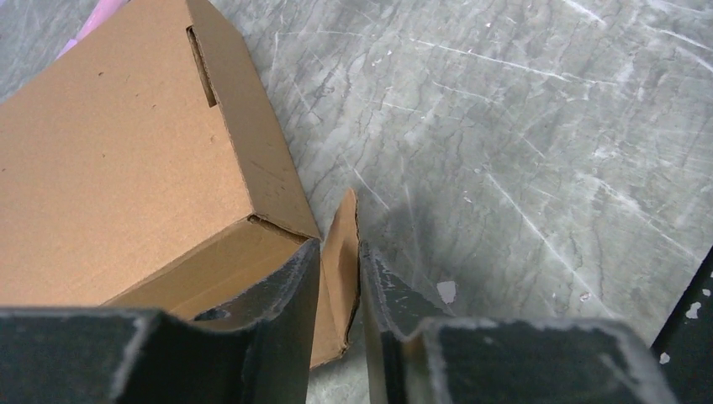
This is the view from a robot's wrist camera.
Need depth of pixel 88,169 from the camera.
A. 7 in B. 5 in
A. 7 in
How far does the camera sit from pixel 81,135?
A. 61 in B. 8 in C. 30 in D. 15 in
B. 8 in
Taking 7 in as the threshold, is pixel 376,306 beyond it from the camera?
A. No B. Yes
A. No
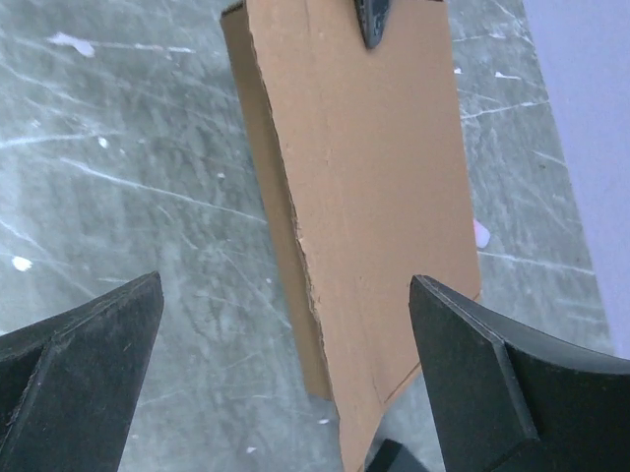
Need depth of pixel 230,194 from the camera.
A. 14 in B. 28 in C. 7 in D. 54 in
A. 14 in
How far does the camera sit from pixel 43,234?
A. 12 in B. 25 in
A. 12 in
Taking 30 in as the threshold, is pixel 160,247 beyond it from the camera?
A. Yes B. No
B. No
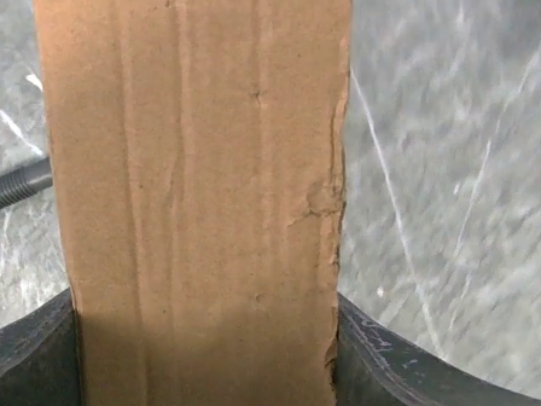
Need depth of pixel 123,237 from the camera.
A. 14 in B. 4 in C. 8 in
B. 4 in
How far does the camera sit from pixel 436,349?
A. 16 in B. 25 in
A. 16 in
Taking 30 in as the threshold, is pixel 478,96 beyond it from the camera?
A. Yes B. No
B. No
